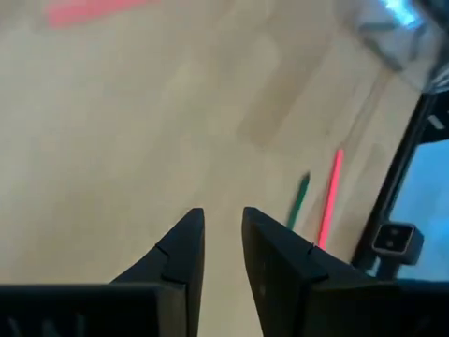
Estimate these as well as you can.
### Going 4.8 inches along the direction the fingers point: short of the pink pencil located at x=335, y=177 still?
Yes

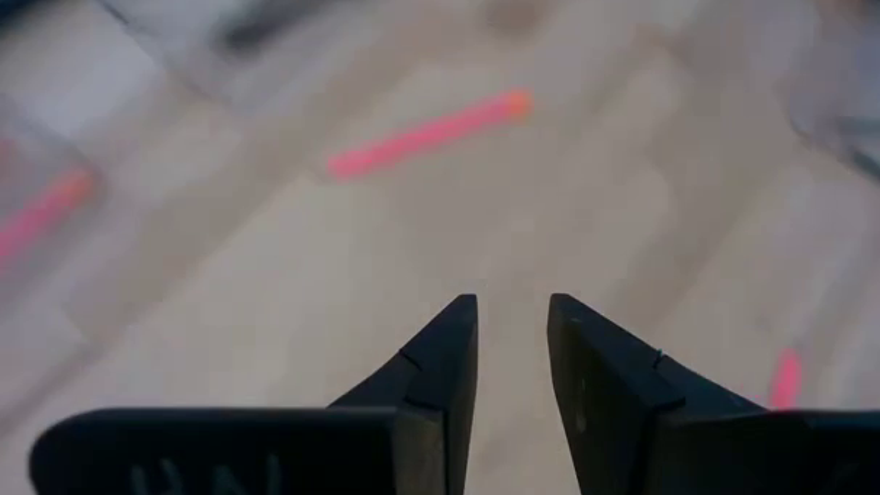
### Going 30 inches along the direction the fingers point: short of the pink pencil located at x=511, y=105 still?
No

